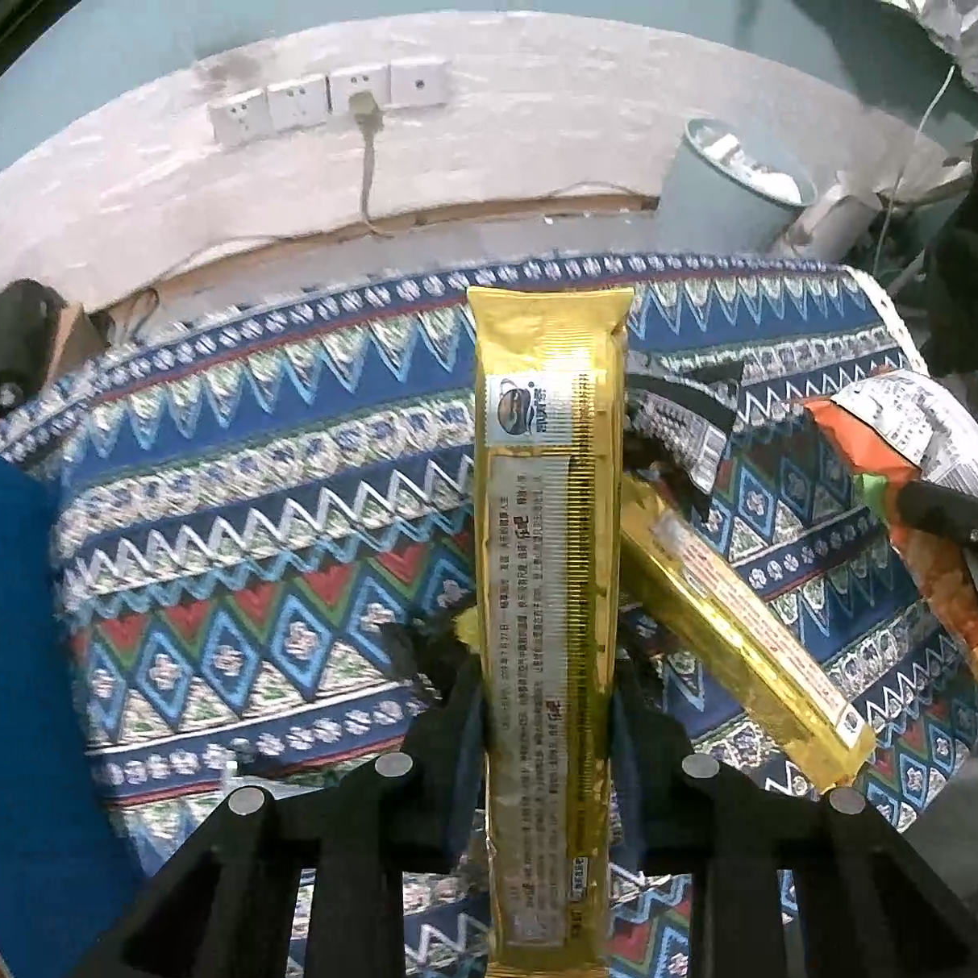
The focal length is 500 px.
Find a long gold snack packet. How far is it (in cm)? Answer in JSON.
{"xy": [546, 564], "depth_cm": 10.3}
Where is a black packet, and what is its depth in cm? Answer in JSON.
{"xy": [683, 426], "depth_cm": 21.5}
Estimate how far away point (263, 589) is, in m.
0.200
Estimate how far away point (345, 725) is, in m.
0.195
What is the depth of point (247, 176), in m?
0.492
